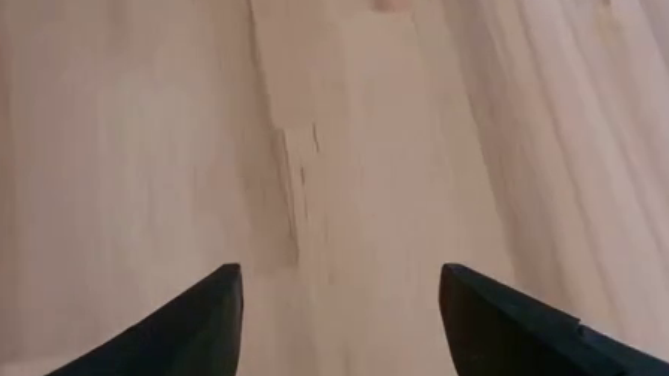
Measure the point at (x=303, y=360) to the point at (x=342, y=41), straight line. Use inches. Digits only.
6.7
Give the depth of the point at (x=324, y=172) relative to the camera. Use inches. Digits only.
9.7
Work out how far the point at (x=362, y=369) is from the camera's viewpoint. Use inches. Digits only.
8.8
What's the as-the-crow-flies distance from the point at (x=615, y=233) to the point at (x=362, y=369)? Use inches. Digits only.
6.4
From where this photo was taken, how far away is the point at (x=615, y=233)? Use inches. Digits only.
10.8
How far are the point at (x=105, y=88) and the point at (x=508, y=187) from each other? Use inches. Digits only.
8.5
